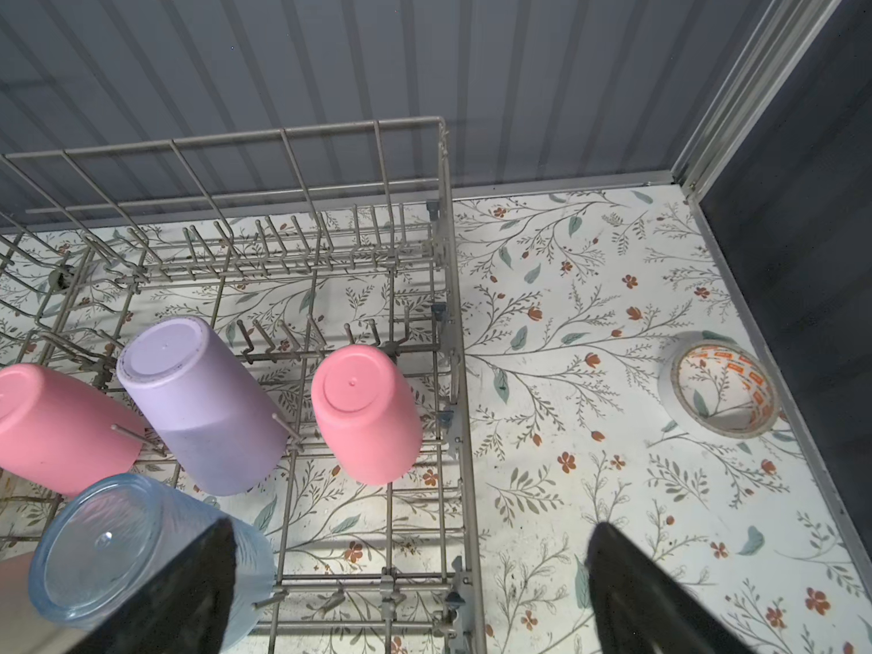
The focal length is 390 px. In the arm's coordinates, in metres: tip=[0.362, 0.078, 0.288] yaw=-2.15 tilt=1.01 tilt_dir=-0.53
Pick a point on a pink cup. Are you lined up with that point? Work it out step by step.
Pink cup: pixel (36, 420)
Going straight down, the gripper lands at: (435, 563)
Gap right in the picture ≈ -0.280 m
Gap up in the picture ≈ 0.083 m
Picture right, in the arm's axes = (cos(yaw), sin(yaw)) = (cos(-2.15), sin(-2.15)) = (-0.547, -0.837)
Picture up, in the arm's axes = (-sin(yaw), cos(yaw)) = (0.837, -0.547)
Move = gap right · picture right + gap up · picture up = -0.280 · (-0.547, -0.837) + 0.083 · (0.837, -0.547) = (0.223, 0.189) m
Target = tip + move = (0.362, 0.078) + (0.223, 0.189) = (0.585, 0.267) m
Distance to move = √(0.223² + 0.189²) = 0.292 m
Lined up (within 0.02 m)? 0.292 ≥ 0.02, so no
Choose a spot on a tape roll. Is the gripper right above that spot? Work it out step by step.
Tape roll: pixel (716, 392)
Going straight down, the gripper lands at: (435, 563)
Gap right in the picture ≈ 0.280 m
Gap up in the picture ≈ 0.132 m
Picture right, in the arm's axes = (cos(yaw), sin(yaw)) = (cos(-2.15), sin(-2.15)) = (-0.547, -0.837)
Picture up, in the arm's axes = (-sin(yaw), cos(yaw)) = (0.837, -0.547)
Move = gap right · picture right + gap up · picture up = 0.280 · (-0.547, -0.837) + 0.132 · (0.837, -0.547) = (-0.043, -0.307) m
Target = tip + move = (0.362, 0.078) + (-0.043, -0.307) = (0.319, -0.229) m
Distance to move = √((-0.043)² + (-0.307)²) = 0.310 m
Lined up (within 0.02 m)? 0.310 ≥ 0.02, so no
